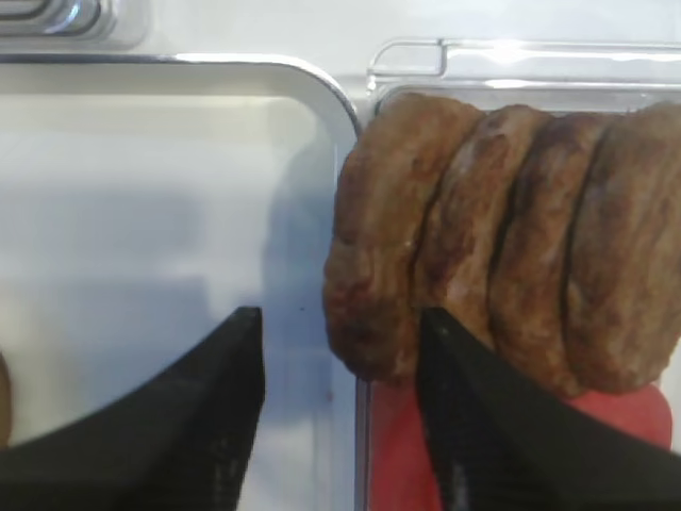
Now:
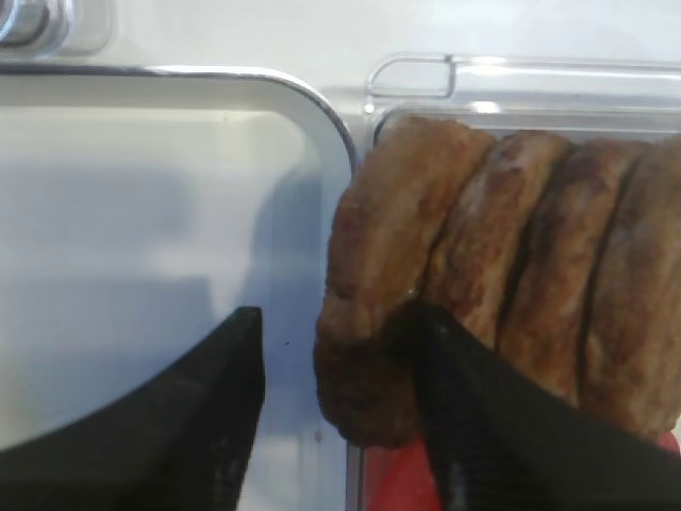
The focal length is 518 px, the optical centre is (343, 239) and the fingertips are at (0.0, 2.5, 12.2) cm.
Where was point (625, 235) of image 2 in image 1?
[598, 191]
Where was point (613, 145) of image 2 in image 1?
[589, 115]
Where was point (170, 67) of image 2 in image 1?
[198, 56]
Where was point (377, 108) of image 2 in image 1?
[378, 85]
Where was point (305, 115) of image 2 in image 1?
[318, 99]
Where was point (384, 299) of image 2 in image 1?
[382, 244]
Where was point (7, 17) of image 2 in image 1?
[69, 9]
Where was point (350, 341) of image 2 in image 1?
[353, 280]
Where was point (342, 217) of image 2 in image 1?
[346, 174]
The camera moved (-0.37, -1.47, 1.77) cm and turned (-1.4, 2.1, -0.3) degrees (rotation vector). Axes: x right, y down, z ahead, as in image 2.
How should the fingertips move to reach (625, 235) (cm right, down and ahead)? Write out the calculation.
Same point in image 1: (598, 191)
Lens distortion: small
Corrected for the turn = (598, 191) rotated by (1.4, -2.1, 0.3) degrees = (576, 180)
Parallax in y = 180 − 235 = -55 px
Pixels from centre = 180 − 239 = -59 px
Depth = (focal length × move down − pixels from centre × move ahead) / parallax = (518 × (-1.47) − (-59) × 1.77) / (-55) = (-761.46 − (-104.43)) / (-55) = -657.03 / (-55) = 11.9 cm
Right of the camera = (x − centre x) × depth / focal length = (625 − 343) × 11.9 / 518 = 6.5 cm
Down from the camera = (y − centre y) × depth / focal length = (235 − 239) × 11.9 / 518 = -0.1 cm
Offset = (right, down, depth) − fingertips = (6.5, -0.1, 11.9) − (0.0, 2.5, 12.2) = (6.5, -2.6, -0.3) cm
Is that point where the fingertips would close? no
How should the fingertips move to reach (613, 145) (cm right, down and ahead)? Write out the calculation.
Same point in image 1: (589, 115)
Lens distortion: small
Corrected for the turn = (589, 115) rotated by (1.4, -2.1, 0.3) degrees = (568, 105)
Parallax in x = 568 − 613 = -45 px
Pixels from centre = 568 − 343 = 225 px
Depth = (focal length × move right − pixels from centre × move ahead) / parallax = (518 × (-0.37) − 225 × 1.77) / (-45) = (-191.66 − 398.25) / (-45) = -589.91 / (-45) = 13.1 cm
Right of the camera = (x − centre x) × depth / focal length = (613 − 343) × 13.1 / 518 = 6.8 cm
Down from the camera = (y − centre y) × depth / focal length = (145 − 239) × 13.1 / 518 = -2.4 cm
Offset = (right, down, depth) − fingertips = (6.8, -2.4, 13.1) − (0.0, 2.5, 12.2) = (6.8, -4.9, 0.9) cm
Is that point where the fingertips would close? no
